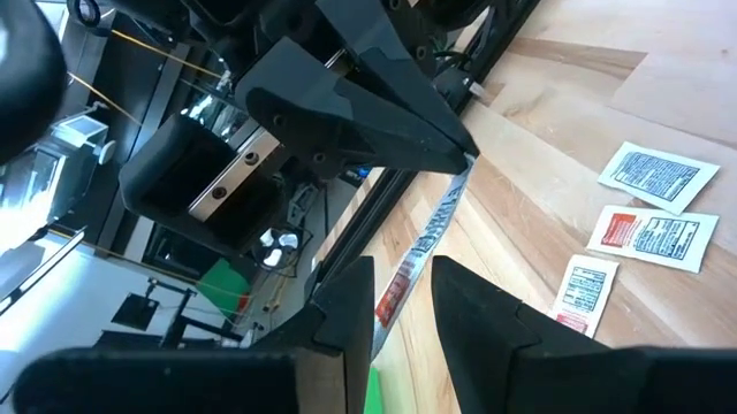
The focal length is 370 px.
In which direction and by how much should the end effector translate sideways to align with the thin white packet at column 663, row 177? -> right: 6.2 inches
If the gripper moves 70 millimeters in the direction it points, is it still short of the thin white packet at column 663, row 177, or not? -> yes
